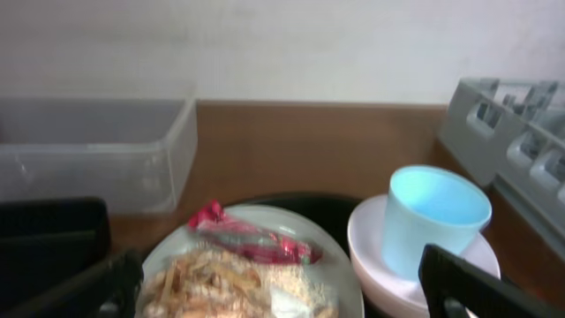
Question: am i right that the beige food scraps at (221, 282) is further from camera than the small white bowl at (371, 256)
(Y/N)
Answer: N

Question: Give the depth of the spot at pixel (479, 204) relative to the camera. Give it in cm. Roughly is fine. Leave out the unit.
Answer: 22

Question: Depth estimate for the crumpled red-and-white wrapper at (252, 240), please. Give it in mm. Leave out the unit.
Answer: 269

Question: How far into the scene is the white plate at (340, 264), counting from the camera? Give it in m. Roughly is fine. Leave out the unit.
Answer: 0.26

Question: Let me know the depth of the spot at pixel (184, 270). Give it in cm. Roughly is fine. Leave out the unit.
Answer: 24

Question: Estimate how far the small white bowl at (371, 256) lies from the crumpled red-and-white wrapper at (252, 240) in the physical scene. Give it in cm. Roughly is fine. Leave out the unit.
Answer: 11

